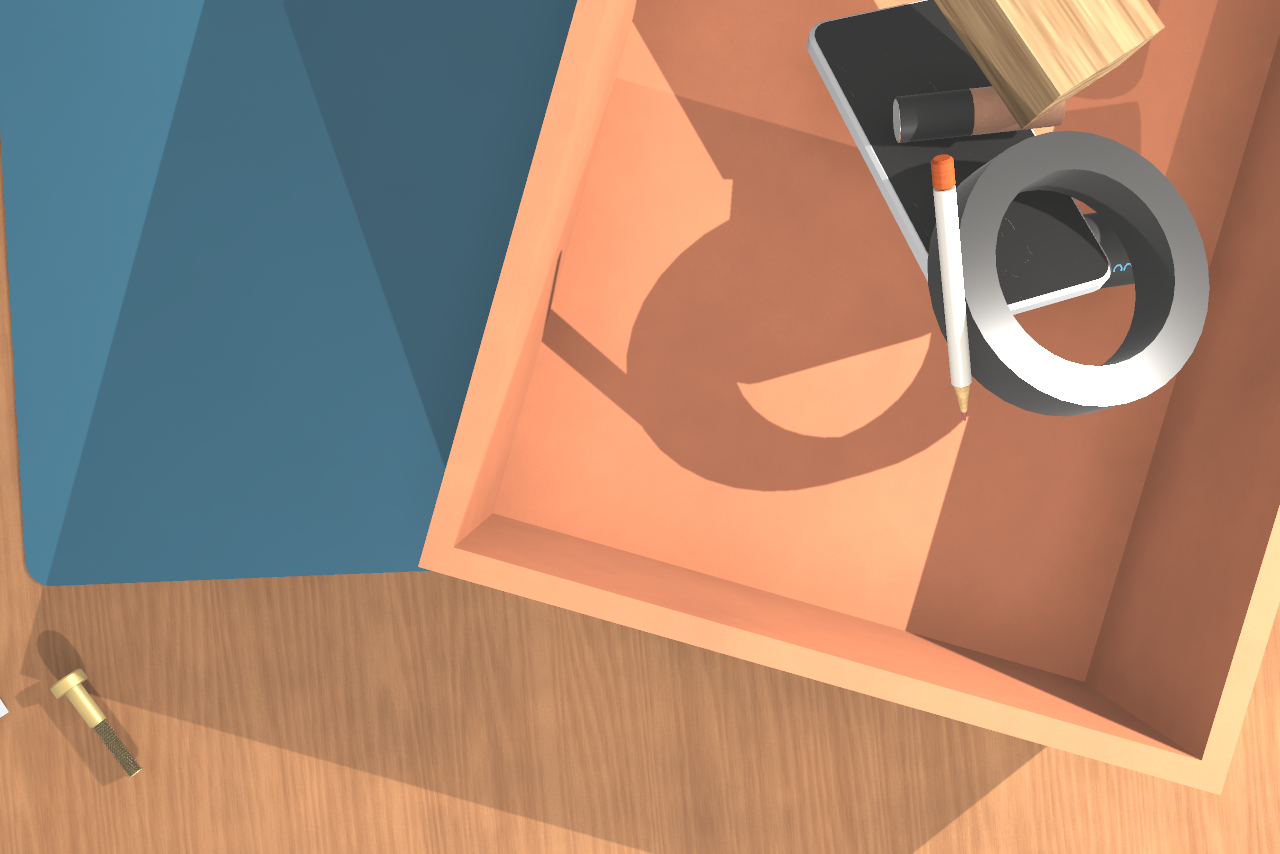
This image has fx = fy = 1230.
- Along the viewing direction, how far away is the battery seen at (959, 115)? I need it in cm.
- ~48.8 cm
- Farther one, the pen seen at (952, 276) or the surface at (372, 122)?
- the surface at (372, 122)
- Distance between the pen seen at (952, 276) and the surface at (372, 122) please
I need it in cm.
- ~27.2 cm
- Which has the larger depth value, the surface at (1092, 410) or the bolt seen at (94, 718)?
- the bolt seen at (94, 718)
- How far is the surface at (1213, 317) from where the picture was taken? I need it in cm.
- ~53.4 cm
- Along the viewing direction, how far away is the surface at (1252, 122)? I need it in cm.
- ~55.1 cm
